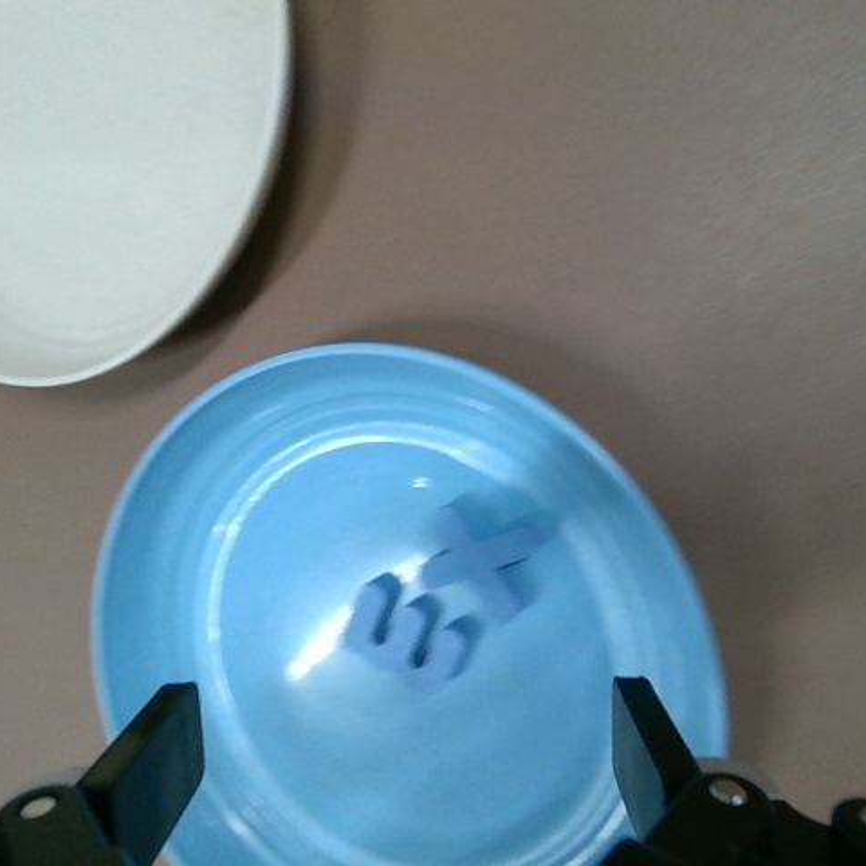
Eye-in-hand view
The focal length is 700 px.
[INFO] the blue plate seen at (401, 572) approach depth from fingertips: 6 centimetres
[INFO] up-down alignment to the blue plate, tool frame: Up 1 centimetre
